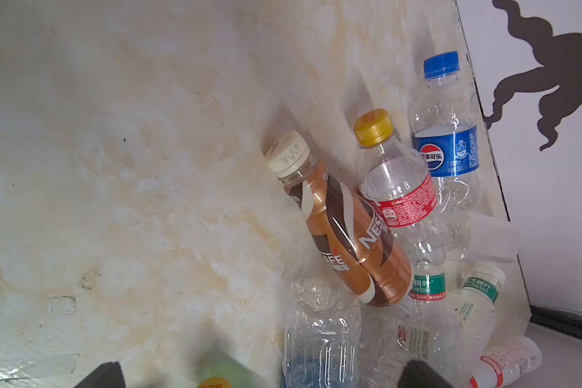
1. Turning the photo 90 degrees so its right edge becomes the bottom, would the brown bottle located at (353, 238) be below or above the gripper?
Below.
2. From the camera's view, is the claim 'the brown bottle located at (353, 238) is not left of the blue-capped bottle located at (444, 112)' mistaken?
Yes.
